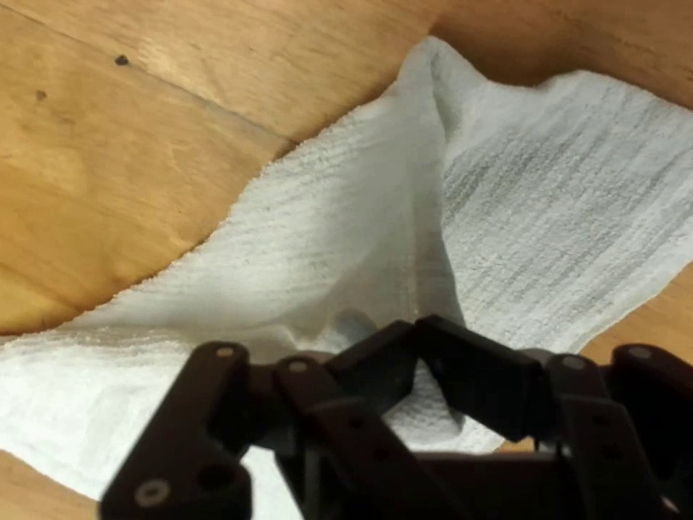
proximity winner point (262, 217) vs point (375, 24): point (375, 24)
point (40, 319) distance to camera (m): 0.312
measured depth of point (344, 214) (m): 0.249
